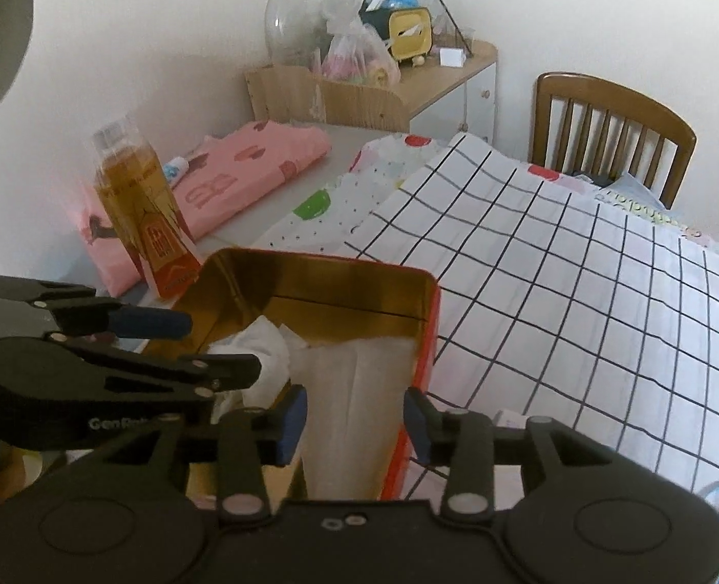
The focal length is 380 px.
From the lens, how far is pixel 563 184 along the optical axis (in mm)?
428

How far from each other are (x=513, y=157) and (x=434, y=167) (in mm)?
831

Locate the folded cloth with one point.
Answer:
[355,402]

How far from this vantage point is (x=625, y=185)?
756 mm

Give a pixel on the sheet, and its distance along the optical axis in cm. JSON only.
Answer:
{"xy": [570, 274], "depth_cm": 32.0}

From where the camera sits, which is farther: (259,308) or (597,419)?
(259,308)

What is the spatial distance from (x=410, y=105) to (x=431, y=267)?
14.55 inches

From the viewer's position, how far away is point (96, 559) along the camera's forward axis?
3.4 centimetres

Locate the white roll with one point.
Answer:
(263, 351)

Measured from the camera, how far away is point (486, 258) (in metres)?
0.346

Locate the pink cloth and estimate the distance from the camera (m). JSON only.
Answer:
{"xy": [242, 172], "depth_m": 0.485}

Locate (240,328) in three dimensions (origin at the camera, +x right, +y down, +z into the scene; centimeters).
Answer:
(-10.6, 3.2, 32.6)

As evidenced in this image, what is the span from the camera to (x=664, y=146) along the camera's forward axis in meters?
0.678

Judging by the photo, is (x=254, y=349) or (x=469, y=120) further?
(x=469, y=120)

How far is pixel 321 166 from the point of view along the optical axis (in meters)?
0.501

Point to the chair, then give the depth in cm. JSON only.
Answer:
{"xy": [616, 126], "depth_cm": 77.9}

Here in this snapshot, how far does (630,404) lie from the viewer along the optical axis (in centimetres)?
22.5

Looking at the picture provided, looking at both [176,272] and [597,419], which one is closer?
[597,419]

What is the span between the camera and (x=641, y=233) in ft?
1.139

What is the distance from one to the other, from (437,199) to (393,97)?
243mm

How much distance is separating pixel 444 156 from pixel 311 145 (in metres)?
0.182

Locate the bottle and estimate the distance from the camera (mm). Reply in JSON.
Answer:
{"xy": [143, 203], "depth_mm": 287}

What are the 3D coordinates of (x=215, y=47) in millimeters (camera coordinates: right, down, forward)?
(-271, -466, 576)
